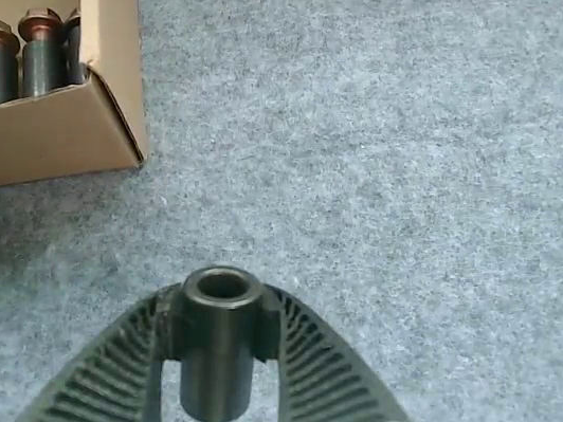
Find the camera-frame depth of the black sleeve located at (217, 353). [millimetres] 110 millimetres
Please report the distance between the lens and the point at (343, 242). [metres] 0.196 metres
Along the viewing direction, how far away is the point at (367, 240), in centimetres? 19.6 centimetres
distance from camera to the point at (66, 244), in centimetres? 19.8 centimetres
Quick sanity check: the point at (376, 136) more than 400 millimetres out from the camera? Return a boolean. false
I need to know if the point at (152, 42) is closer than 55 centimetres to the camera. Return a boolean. true
